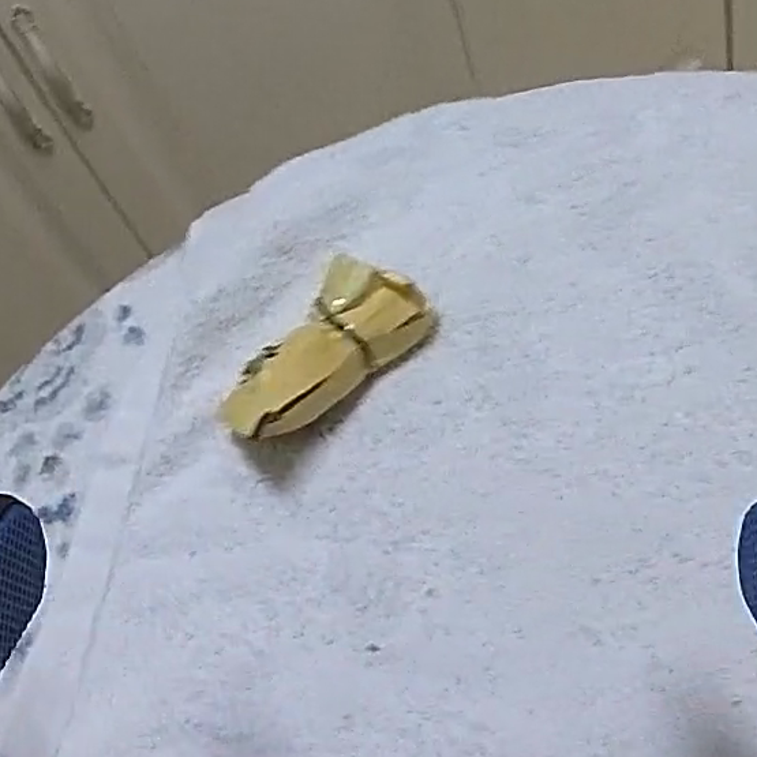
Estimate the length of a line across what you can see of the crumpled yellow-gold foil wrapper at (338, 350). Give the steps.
Real size ≈ 6.6 cm
Edge pixels: (266, 441), (399, 275)
Size in the image = √((399 - 266)² + (441 - 275)²) = 213 px
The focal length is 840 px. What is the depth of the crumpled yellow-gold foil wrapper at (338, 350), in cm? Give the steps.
Distance = focal length × real size / size in the image = 840 × 6.6 / 213 = 26.0 cm
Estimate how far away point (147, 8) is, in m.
0.750
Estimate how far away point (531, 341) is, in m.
0.254
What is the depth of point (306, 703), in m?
0.200
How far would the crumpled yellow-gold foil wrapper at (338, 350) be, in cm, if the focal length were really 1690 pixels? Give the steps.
Distance = focal length × real size / size in the image = 1690 × 6.6 / 213 = 52.4 cm
